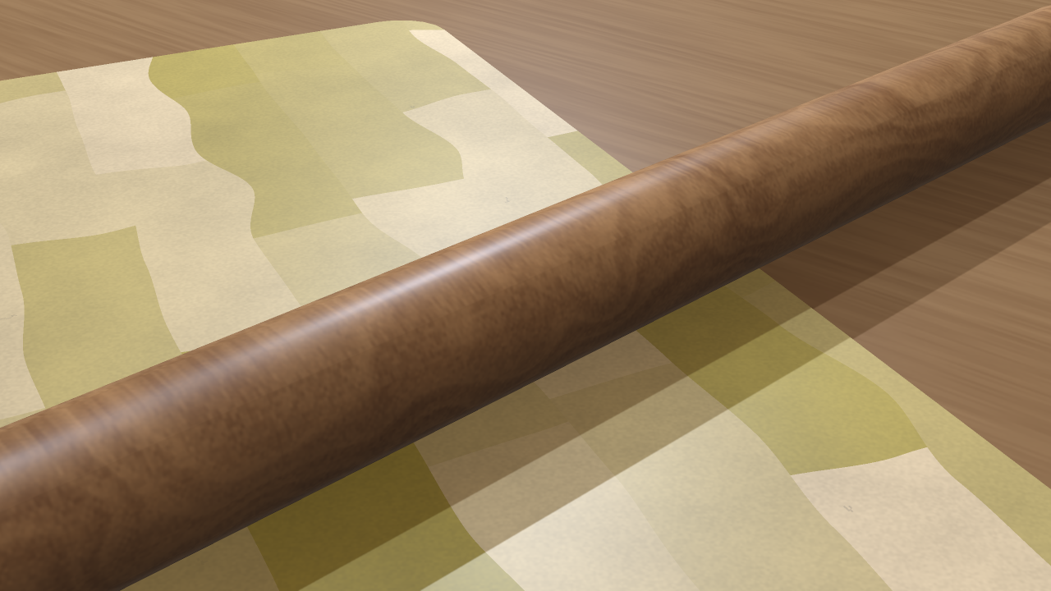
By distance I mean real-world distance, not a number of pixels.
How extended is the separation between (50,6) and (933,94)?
256 millimetres

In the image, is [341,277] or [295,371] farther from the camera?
[341,277]

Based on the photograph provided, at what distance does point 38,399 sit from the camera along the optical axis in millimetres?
203

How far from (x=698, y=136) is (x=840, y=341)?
0.290 ft

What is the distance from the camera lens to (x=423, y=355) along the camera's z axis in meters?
0.178

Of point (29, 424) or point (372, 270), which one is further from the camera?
point (372, 270)

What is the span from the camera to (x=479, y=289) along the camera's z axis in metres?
0.186

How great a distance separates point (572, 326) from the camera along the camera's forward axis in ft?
0.640

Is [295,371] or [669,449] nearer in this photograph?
[295,371]

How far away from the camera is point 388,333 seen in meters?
0.177

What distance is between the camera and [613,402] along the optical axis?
202mm

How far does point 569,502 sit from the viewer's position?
182 mm

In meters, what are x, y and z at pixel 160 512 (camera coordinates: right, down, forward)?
(-0.045, 0.027, 0.156)

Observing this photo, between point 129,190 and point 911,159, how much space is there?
160 mm

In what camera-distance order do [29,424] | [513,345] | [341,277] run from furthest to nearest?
1. [341,277]
2. [513,345]
3. [29,424]

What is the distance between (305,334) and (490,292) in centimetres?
2.9

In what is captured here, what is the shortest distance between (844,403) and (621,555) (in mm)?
52

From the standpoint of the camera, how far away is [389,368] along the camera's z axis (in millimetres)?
175

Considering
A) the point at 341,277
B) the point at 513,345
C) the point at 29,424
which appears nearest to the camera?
the point at 29,424

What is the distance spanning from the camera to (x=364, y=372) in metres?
0.173

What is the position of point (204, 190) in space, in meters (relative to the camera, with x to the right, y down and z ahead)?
(-0.068, -0.022, 0.268)

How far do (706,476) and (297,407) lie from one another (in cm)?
6.1

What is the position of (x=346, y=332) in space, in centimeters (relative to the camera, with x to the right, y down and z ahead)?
(-2.5, 0.5, 17.5)
